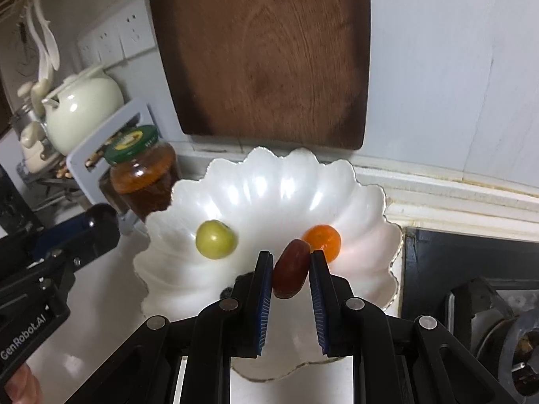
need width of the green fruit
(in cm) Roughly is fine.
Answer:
5cm.
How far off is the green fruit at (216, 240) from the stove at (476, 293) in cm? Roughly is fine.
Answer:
27cm.
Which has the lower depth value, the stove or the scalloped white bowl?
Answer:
The stove.
